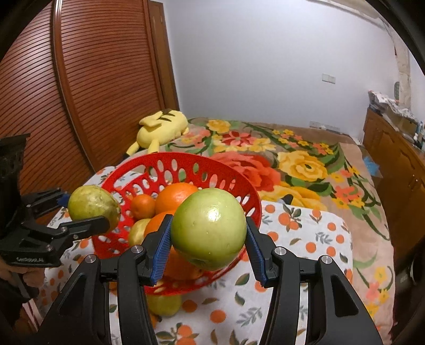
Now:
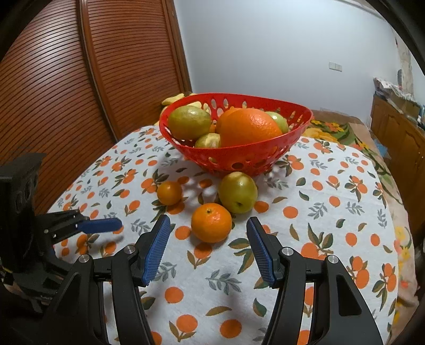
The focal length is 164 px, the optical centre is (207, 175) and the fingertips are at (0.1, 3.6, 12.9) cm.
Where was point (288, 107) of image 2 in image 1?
[243, 182]
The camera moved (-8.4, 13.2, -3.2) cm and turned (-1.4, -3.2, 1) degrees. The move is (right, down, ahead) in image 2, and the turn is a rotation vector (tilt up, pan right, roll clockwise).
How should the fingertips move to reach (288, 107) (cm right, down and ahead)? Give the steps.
Same point in image 1: (243, 182)
Lens distortion: too large to triangulate
Depth by eye ≈ 25.8 cm
Right of the camera ≈ 14.9 cm
Down from the camera ≈ -12.7 cm
Offset = (right, down, depth) − fingertips = (14.9, -12.7, 25.8) − (0.1, 3.6, 12.9) = (14.8, -16.3, 12.9) cm
If I closed now, would that point be between the fingertips? no
